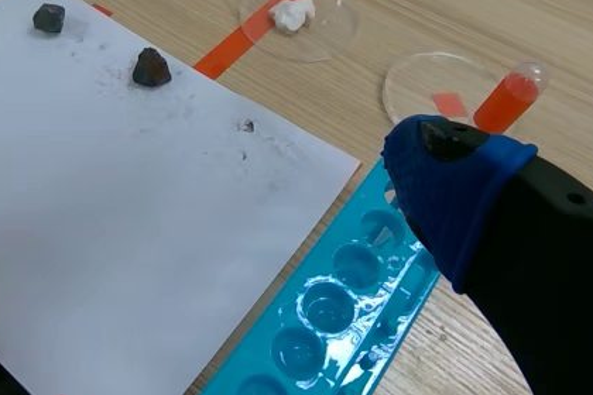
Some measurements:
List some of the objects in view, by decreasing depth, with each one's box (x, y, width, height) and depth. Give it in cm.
1. dark rock: [32, 4, 33, 30]; 39.5 cm
2. clear petri dish: [383, 51, 115, 75]; 39.1 cm
3. dark rock: [133, 48, 39, 39]; 37.0 cm
4. red-capped plastic tube: [474, 62, 74, 72]; 32.5 cm

